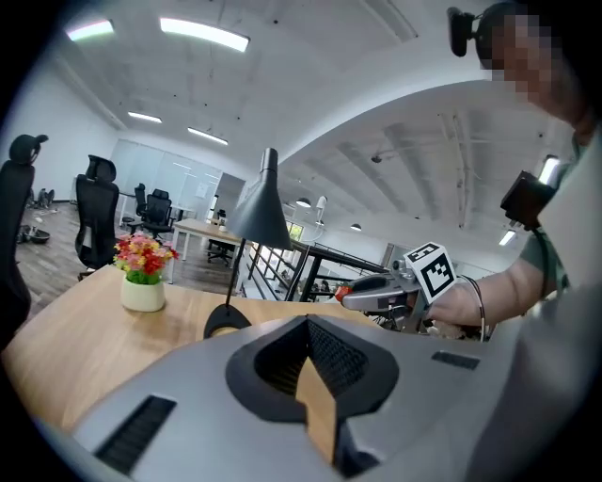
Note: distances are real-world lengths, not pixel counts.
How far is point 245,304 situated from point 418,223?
6.94 metres

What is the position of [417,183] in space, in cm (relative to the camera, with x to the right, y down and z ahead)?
(326.4, -174.1, 327.4)

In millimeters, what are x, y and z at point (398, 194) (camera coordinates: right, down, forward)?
(3405, -1770, 4424)

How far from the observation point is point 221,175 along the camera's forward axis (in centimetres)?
434.8

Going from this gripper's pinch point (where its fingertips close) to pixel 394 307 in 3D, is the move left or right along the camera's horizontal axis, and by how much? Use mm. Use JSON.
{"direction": "right", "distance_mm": 135}

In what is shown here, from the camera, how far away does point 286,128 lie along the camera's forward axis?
10.354 feet

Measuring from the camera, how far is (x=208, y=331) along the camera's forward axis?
283mm

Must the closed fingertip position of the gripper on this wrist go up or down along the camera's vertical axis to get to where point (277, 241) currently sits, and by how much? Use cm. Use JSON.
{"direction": "up", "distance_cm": 5.7}

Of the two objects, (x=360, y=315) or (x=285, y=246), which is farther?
(x=360, y=315)

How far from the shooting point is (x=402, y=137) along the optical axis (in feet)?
7.01

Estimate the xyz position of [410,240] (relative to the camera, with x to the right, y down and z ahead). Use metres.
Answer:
(4.561, -0.123, 5.244)

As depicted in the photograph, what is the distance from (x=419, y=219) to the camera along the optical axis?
16.509 ft

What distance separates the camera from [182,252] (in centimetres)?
236.3

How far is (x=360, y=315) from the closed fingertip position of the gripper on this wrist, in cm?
78.1

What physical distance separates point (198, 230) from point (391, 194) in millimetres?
5730

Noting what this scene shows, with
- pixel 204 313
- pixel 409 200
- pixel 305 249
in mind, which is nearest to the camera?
pixel 204 313

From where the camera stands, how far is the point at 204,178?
405.4 centimetres

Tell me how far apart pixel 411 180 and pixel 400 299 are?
475.7cm

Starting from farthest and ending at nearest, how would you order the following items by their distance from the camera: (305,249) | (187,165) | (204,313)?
1. (187,165)
2. (305,249)
3. (204,313)

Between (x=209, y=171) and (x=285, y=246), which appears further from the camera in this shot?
(x=209, y=171)

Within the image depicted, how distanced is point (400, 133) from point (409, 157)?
0.78 m

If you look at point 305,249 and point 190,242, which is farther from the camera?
point 190,242

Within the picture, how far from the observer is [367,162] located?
11.623 feet

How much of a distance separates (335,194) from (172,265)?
20.982 ft

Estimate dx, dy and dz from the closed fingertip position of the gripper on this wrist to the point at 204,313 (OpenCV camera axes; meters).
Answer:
(-0.304, 0.157, 0.237)

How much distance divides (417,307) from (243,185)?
20.113ft

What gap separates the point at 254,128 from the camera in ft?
11.21
